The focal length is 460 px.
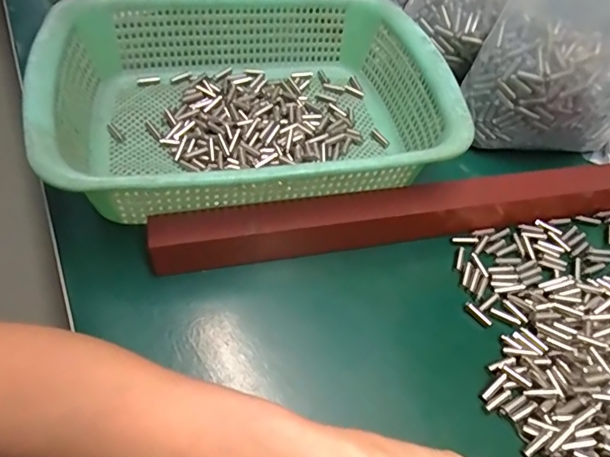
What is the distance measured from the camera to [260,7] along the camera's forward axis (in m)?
0.406

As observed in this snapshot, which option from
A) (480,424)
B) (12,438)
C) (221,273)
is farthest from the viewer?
(221,273)

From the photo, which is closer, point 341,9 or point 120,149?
point 120,149

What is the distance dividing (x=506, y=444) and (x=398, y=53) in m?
0.309

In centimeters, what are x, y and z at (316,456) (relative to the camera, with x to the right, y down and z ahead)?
(0.5, 9.1, 18.8)

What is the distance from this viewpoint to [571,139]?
40.3cm

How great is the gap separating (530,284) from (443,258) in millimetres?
64

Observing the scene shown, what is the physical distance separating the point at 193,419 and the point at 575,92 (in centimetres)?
34.9

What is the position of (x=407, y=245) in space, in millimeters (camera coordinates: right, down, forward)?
(80, 13, 364)

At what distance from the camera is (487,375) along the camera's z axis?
0.307 m

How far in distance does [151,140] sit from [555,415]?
13.59 inches

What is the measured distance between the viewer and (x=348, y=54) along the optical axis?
0.450 meters

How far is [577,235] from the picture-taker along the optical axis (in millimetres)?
380

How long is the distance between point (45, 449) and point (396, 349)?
21.1 cm

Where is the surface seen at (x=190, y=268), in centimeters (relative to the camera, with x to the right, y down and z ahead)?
(-7.9, 2.8, 31.9)

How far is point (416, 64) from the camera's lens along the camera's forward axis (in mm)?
377

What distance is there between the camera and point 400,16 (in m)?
0.391

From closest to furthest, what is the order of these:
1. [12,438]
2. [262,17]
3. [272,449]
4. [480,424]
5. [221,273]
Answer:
[272,449] → [12,438] → [480,424] → [221,273] → [262,17]

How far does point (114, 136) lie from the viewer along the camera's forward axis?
1.203 feet

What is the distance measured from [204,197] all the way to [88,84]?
0.509 feet

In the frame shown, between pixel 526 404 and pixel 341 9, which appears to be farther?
pixel 341 9

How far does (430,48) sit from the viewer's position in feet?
1.228

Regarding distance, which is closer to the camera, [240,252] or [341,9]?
[240,252]
